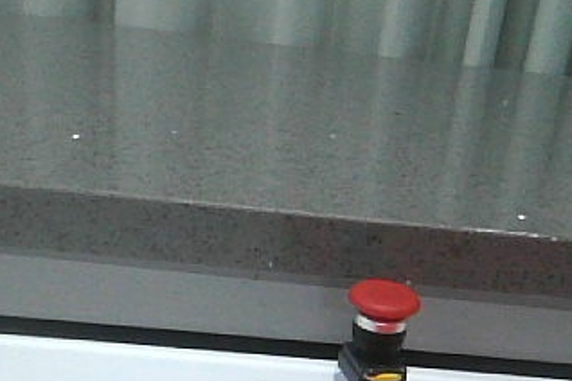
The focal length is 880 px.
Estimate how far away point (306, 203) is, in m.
0.531
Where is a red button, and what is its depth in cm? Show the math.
Pixel: (380, 299)
Opposite edges: (351, 300), (420, 300)
Apparent size = 420 - 351 = 69 px
Physical size ≈ 3.6 cm
Distance from the camera = focal length · physical size / apparent size = 880 · 3.6 / 69 = 45.9 cm
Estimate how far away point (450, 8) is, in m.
1.142
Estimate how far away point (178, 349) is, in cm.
54.5
